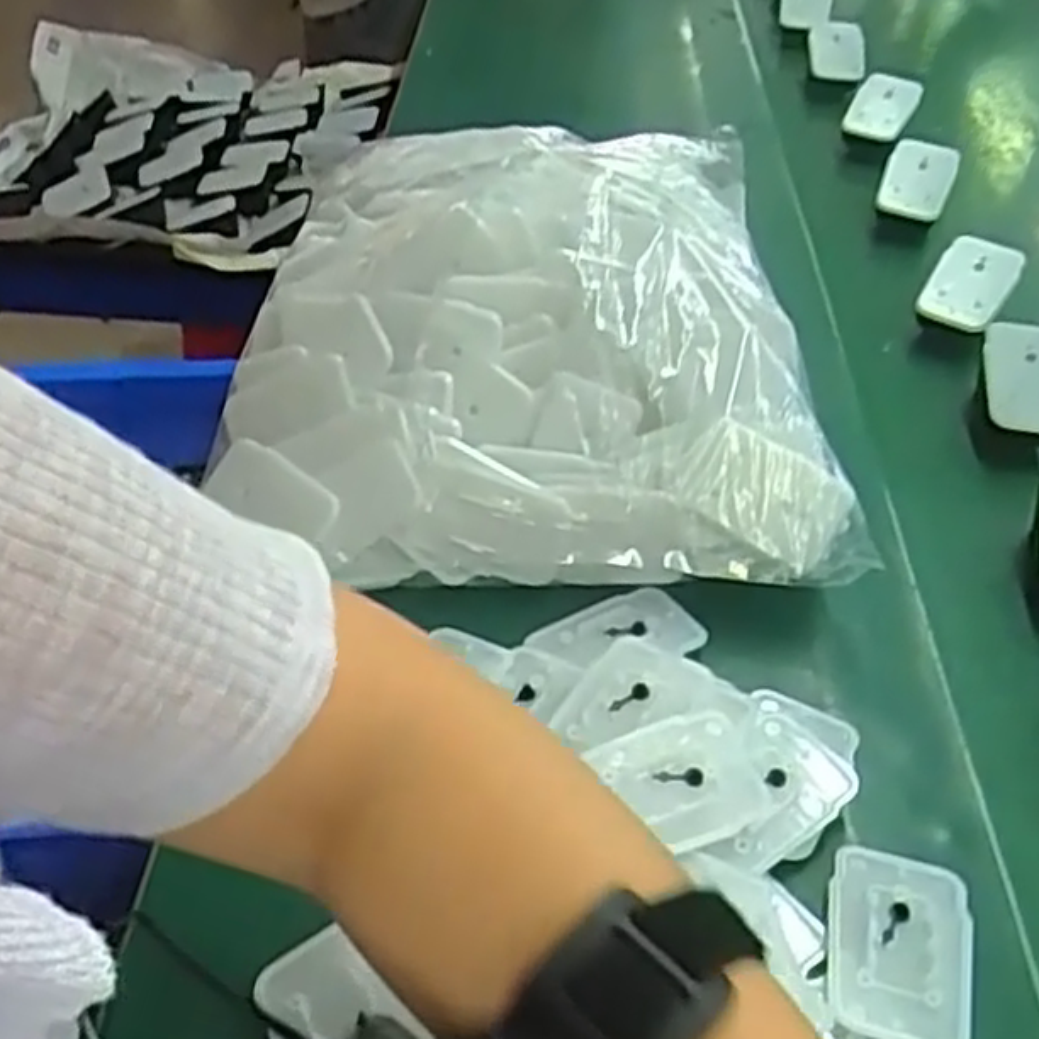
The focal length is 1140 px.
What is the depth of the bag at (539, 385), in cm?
56.7
